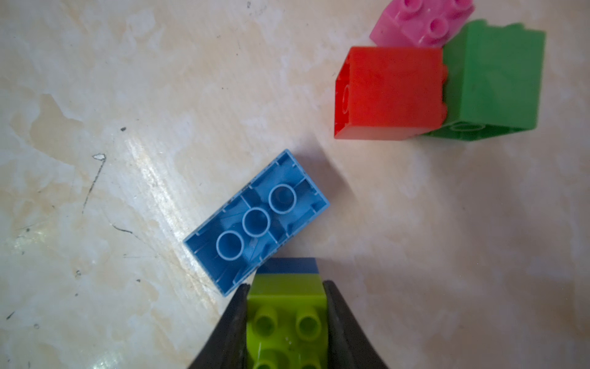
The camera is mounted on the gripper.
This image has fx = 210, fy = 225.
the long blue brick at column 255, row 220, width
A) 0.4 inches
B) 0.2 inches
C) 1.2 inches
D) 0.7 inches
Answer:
C
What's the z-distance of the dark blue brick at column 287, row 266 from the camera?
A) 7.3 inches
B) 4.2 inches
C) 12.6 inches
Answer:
B
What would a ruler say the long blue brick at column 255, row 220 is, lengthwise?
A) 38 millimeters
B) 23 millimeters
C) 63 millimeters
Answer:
C
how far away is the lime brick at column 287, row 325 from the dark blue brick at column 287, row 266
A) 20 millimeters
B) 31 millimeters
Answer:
B
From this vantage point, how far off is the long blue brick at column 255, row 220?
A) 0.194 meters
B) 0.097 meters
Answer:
B
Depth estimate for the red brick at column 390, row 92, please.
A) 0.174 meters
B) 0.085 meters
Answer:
B
